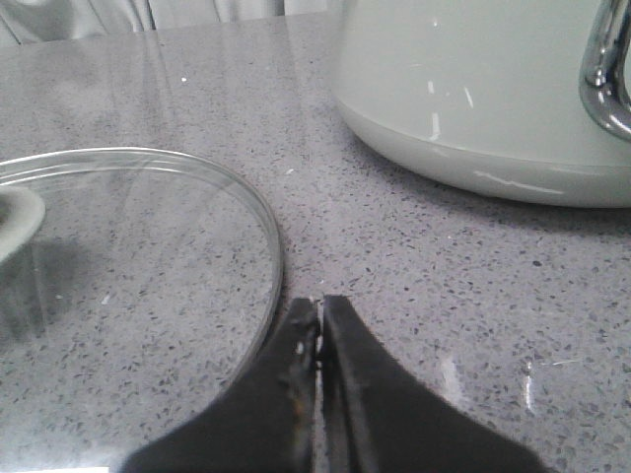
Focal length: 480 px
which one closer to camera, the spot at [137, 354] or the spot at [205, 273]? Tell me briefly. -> Looks like the spot at [137, 354].
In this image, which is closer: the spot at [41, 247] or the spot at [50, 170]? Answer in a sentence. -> The spot at [41, 247] sits closer.
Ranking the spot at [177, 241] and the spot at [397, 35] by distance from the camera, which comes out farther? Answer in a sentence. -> The spot at [177, 241] is the more distant one.
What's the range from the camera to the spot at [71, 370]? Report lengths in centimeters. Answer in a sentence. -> Its depth is about 17.7 cm.
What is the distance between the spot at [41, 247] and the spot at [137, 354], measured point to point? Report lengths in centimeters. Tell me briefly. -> About 9.9 cm apart.
